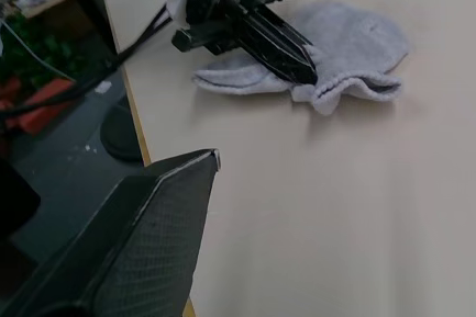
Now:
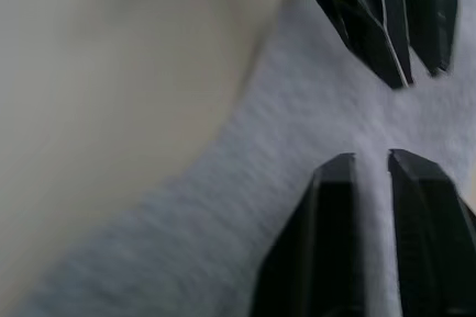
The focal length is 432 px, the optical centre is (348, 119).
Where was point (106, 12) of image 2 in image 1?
[320, 135]
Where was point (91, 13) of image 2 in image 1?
[313, 137]
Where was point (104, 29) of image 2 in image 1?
[322, 144]
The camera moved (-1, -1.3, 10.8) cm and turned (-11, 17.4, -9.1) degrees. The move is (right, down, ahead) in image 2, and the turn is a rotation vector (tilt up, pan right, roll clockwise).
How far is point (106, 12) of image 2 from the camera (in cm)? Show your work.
Same point in image 1: (320, 135)
Lens distortion: small
Without the rotation = (320, 135) rotated by (11, -17.4, 9.1) degrees = (185, 33)
Disparity in x = 185 - 106 = 79 px
Pixels from centre = 185 - 348 = -163 px
Depth = (focal length × move right - pixels from centre × move ahead) / disparity = (432 × (-1) - (-163) × 10.8) / 79 = (-432 - (-1760.4)) / 79 = 1328.4 / 79 = 16.8 cm
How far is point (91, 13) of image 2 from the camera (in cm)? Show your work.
Same point in image 1: (313, 137)
Lens distortion: small
Without the rotation = (313, 137) rotated by (11, -17.4, 9.1) degrees = (176, 34)
Disparity in x = 176 - 91 = 85 px
Pixels from centre = 176 - 348 = -172 px
Depth = (focal length × move right - pixels from centre × move ahead) / disparity = (432 × (-1) - (-172) × 10.8) / 85 = (-432 - (-1857.6)) / 85 = 1425.6 / 85 = 16.8 cm
